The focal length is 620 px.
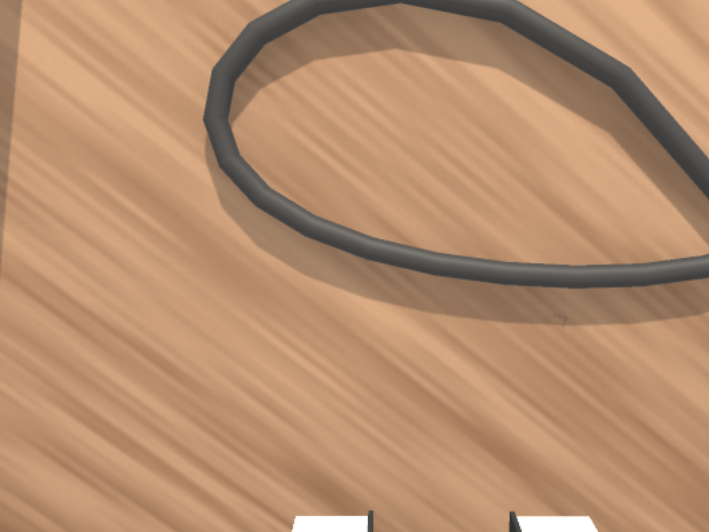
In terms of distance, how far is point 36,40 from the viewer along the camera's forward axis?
0.392ft

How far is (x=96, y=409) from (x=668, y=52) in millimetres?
134

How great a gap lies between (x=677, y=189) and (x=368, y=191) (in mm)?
60

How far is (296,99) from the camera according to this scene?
11.9cm

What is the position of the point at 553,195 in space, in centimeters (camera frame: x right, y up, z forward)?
(3.9, 1.4, 12.0)

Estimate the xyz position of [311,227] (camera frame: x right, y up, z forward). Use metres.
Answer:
(-0.008, 0.007, 0.118)

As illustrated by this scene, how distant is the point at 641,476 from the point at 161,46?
131 millimetres

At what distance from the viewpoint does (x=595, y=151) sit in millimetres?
118

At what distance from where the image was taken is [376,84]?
118mm

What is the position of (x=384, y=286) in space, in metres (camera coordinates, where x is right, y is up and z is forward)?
(0.006, -0.004, 0.124)

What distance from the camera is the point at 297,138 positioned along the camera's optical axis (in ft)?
0.394

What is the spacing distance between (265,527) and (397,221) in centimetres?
7.3

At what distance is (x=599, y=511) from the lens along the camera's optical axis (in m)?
0.131

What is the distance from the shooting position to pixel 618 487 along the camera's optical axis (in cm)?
13.0

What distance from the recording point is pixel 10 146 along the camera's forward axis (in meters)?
0.123

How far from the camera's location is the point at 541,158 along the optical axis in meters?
0.119
